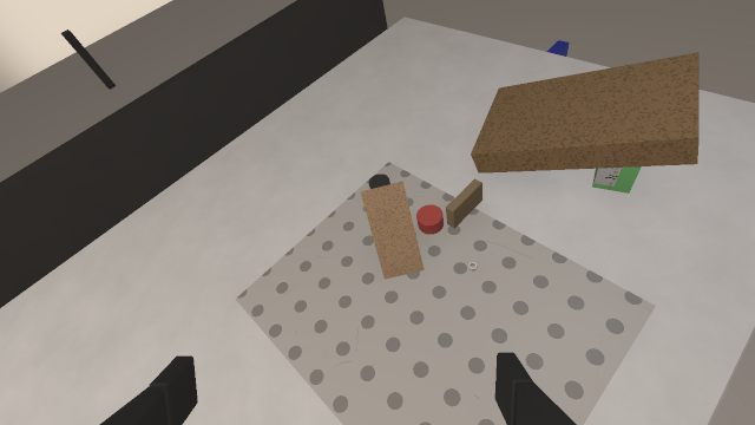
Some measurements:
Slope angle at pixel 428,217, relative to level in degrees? Around 1°
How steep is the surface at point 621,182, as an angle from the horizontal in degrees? Around 90°
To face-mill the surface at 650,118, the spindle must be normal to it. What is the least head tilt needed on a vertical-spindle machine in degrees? Around 18°
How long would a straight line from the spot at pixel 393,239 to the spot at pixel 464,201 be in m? Around 0.105 metres
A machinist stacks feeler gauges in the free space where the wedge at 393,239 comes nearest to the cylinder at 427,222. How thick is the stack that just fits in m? Around 0.007 metres
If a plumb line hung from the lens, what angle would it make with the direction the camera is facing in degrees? Around 40°
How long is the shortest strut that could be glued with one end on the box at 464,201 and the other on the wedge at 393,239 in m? Around 0.046 metres
